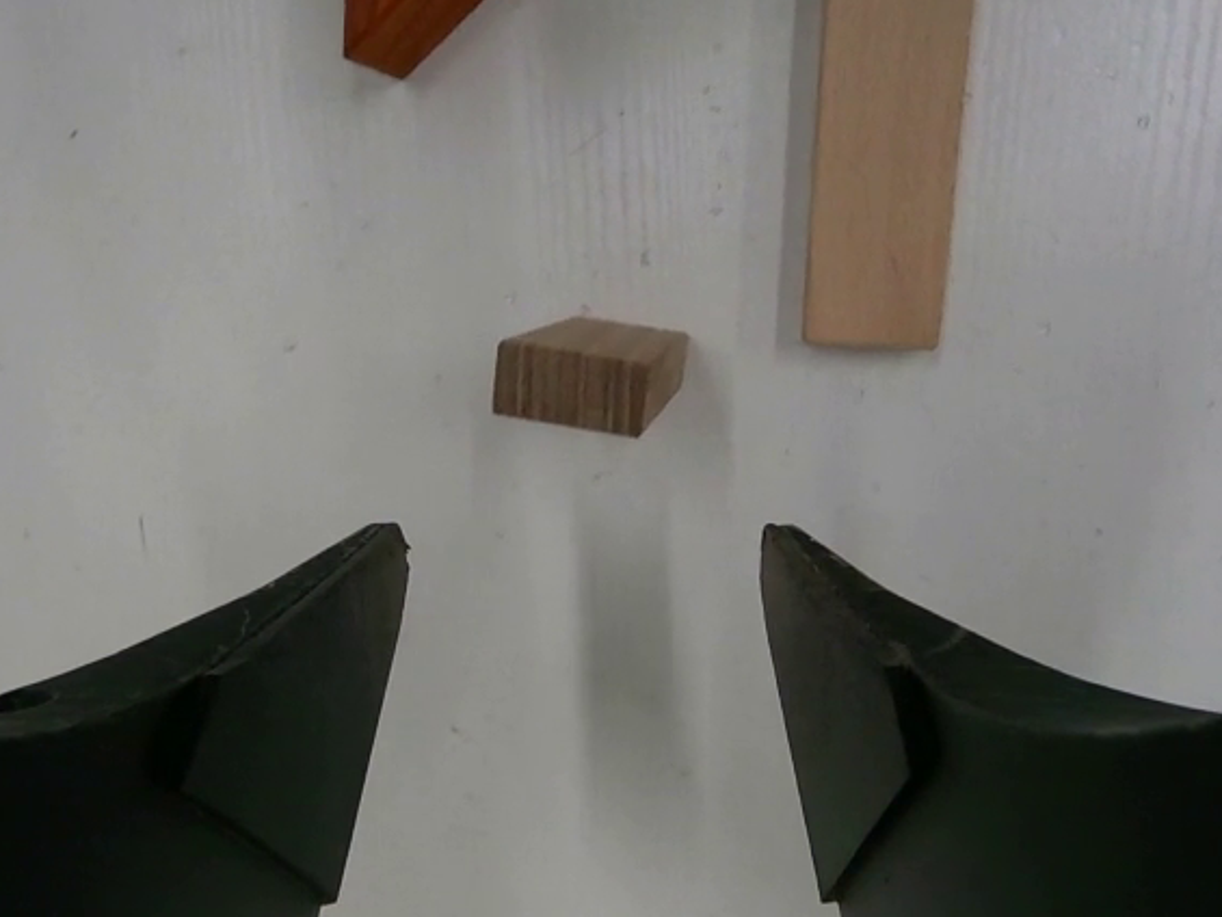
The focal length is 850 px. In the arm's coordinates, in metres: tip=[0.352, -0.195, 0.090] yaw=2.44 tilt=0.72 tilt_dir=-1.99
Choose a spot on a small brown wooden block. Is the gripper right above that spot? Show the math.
Small brown wooden block: at (591, 375)
Going straight down, the gripper lands at: (657, 459)
Offset right in the image ≈ 0.000 m
Offset up in the image ≈ 0.028 m
Image right, in the arm's axes = (cos(yaw), sin(yaw)) = (cos(2.44), sin(2.44)) = (-0.764, 0.645)
Image up, in the arm's axes = (-sin(yaw), cos(yaw)) = (-0.645, -0.764)
Move = offset right × image right + offset up × image up = 0.000 × (-0.764, 0.645) + 0.028 × (-0.645, -0.764) = (-0.018, -0.021) m
Goal = tip + move = (0.352, -0.195) + (-0.018, -0.021) = (0.334, -0.216) m
Length of the move = √((-0.018)² + (-0.021)²) = 0.028 m
Lined up (within 0.02 m)? 0.028 ≥ 0.02, so no
